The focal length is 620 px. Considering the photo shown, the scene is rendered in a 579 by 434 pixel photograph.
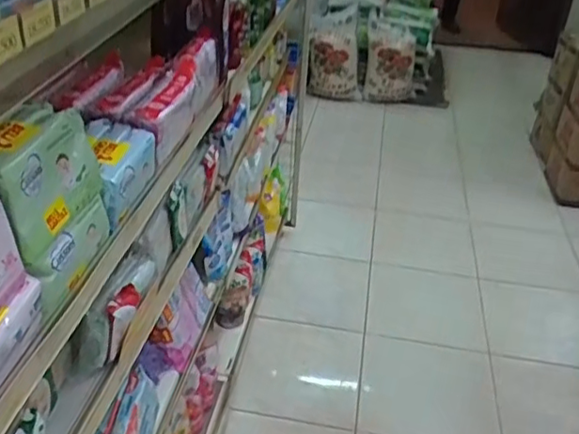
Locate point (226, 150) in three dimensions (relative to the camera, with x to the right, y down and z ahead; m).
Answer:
(-0.135, -0.141, 1.306)

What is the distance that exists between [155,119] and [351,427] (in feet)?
3.938

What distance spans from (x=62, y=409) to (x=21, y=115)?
1.399ft

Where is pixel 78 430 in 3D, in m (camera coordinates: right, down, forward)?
(-0.298, 0.302, 0.861)

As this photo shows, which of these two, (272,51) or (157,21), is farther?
(272,51)

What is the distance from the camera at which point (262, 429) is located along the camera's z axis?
1.642 meters

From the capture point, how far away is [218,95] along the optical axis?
1197 millimetres

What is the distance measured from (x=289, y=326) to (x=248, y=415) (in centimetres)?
41.4

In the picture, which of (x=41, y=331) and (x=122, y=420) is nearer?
(x=41, y=331)

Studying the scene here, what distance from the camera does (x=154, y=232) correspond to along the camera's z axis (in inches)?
39.69

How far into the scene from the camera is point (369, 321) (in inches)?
81.42

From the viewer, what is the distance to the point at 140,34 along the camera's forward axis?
1159 mm

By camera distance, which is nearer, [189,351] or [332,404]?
[189,351]

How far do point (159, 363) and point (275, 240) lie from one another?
44.21 inches

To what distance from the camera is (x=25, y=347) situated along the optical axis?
0.558 m

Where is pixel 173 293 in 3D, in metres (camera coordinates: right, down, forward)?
(-0.234, 0.154, 1.235)

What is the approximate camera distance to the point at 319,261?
2391mm

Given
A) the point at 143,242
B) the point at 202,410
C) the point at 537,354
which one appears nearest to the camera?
the point at 143,242

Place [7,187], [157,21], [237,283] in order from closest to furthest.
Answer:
[7,187]
[157,21]
[237,283]

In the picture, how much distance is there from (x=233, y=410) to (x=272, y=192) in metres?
0.843

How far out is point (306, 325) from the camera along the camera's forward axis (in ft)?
6.709

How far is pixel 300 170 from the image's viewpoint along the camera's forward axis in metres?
2.466

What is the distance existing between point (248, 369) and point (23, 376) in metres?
1.210
